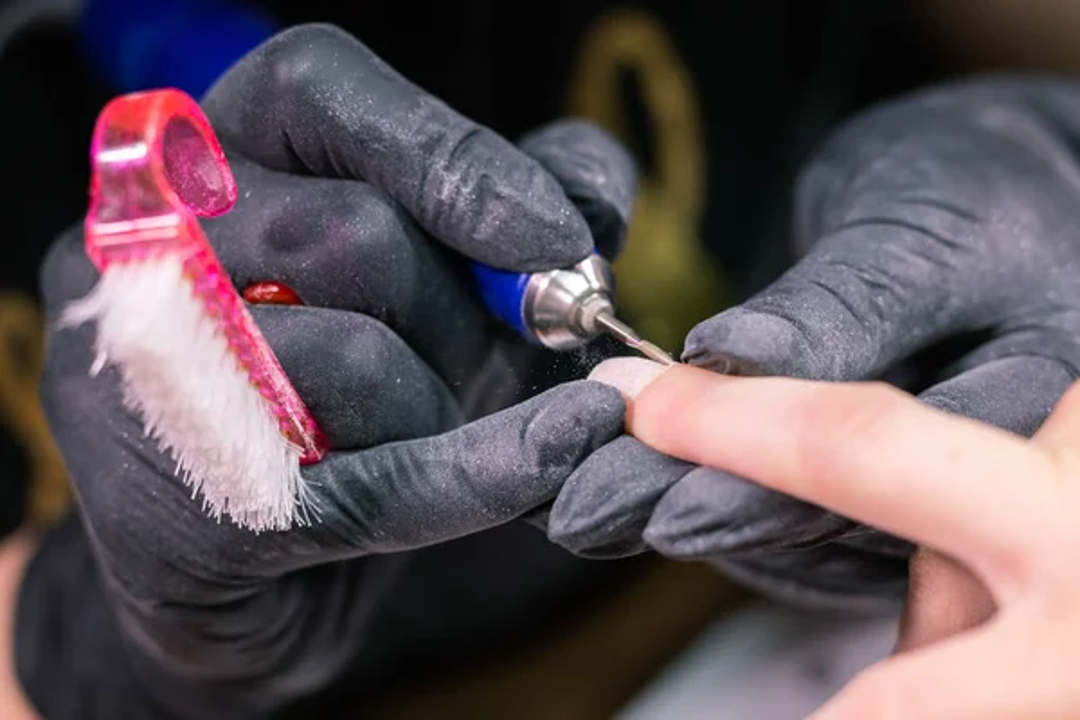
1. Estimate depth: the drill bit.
around 24.4cm
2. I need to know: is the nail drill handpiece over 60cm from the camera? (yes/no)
no
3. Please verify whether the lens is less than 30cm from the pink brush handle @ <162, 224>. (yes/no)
yes
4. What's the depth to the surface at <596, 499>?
around 22.8cm
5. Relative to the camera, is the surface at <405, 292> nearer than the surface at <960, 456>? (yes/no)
no
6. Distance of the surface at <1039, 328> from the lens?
around 26.1cm
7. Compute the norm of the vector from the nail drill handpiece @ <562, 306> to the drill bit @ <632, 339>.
around 1.4cm
